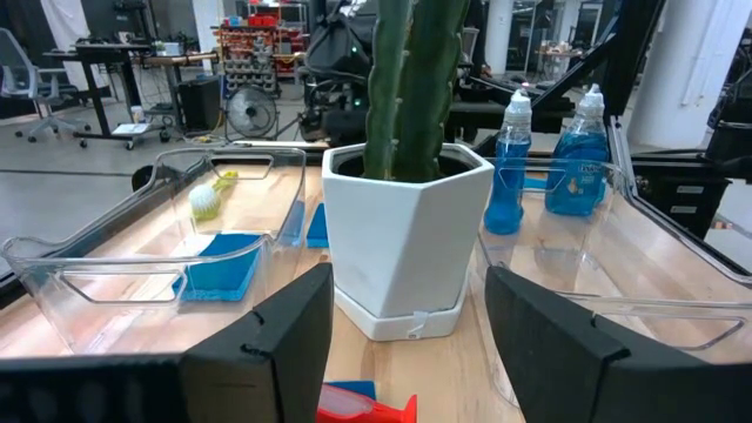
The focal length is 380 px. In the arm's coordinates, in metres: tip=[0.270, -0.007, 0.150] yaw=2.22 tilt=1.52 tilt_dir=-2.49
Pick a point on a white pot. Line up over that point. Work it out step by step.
White pot: at (403, 225)
Spot straight below the gripper: below the image
Error right in the image: about 0.007 m
Error up in the image: about 0.154 m
Image right, in the arm's axes = (cos(yaw), sin(yaw)) = (cos(2.22), sin(2.22)) = (-0.605, 0.797)
Image up, in the arm's axes = (-sin(yaw), cos(yaw)) = (-0.797, -0.605)
Move = error right * image right + error up * image up = 0.007 * (-0.605, 0.797) + 0.154 * (-0.797, -0.605) = (-0.127, -0.088) m
Target = tip + move = (0.270, -0.007) + (-0.127, -0.088) = (0.143, -0.095) m
Length of the move = sqrt((-0.127)^2 + (-0.088)^2) = 0.155 m
Lined up before the move (within 0.02 m)? 0.155 >= 0.02, so no
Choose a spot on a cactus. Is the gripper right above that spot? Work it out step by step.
Cactus: at (418, 24)
Spot straight below the gripper: below the image
Error right in the image: about 0.012 m
Error up in the image: about 0.176 m
Image right, in the arm's axes = (cos(yaw), sin(yaw)) = (cos(2.22), sin(2.22)) = (-0.605, 0.797)
Image up, in the arm's axes = (-sin(yaw), cos(yaw)) = (-0.797, -0.605)
Move = error right * image right + error up * image up = 0.012 * (-0.605, 0.797) + 0.176 * (-0.797, -0.605) = (-0.148, -0.097) m
Target = tip + move = (0.270, -0.007) + (-0.148, -0.097) = (0.122, -0.104) m
Length of the move = sqrt((-0.148)^2 + (-0.097)^2) = 0.177 m
Lined up (within 0.02 m)? 0.177 >= 0.02, so no
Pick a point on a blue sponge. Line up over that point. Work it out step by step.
Blue sponge: at (220, 277)
Spot straight below the gripper: below the image
Error right in the image: about -0.157 m
Error up in the image: about 0.205 m
Image right, in the arm's axes = (cos(yaw), sin(yaw)) = (cos(2.22), sin(2.22)) = (-0.605, 0.797)
Image up, in the arm's axes = (-sin(yaw), cos(yaw)) = (-0.797, -0.605)
Move = error right * image right + error up * image up = -0.157 * (-0.605, 0.797) + 0.205 * (-0.797, -0.605) = (-0.068, -0.249) m
Target = tip + move = (0.270, -0.007) + (-0.068, -0.249) = (0.202, -0.256) m
Length of the move = sqrt((-0.068)^2 + (-0.249)^2) = 0.258 m
Lined up before the move (within 0.02 m)? 0.258 >= 0.02, so no
